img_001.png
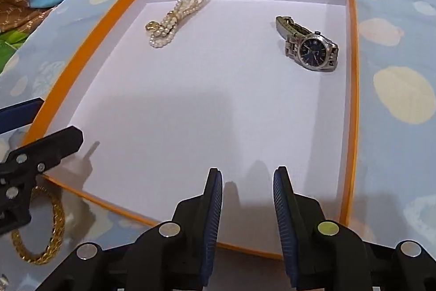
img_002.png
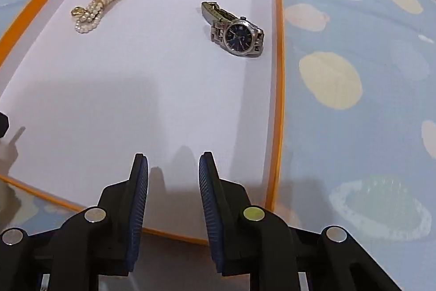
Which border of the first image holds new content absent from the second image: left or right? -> left
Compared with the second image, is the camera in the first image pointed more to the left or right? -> left
